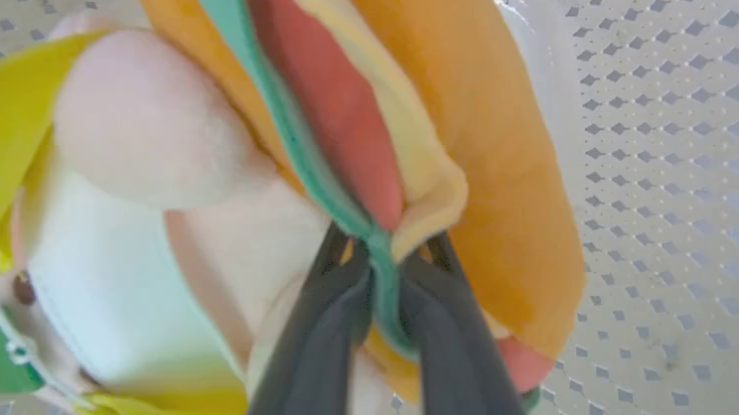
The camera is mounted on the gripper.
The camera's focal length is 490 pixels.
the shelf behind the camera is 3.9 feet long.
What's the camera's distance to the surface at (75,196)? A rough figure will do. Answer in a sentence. I'd say 11 cm.
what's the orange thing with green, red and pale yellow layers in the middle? it's a plush toy that looks like a burger or sandwich.
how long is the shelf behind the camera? 3.9 feet
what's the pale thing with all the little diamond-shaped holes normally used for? it's normally used for holding and storing things.
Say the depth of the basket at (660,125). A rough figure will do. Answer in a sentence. It's roughly 20 cm from the lens.
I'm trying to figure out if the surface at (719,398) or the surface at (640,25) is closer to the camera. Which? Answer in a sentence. The surface at (719,398) is closest.
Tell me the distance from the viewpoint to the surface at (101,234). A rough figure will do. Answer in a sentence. The surface at (101,234) sits about 11 cm away.
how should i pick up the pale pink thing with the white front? grip it gently around its body and lift slowly, since it's soft and squishes easily.
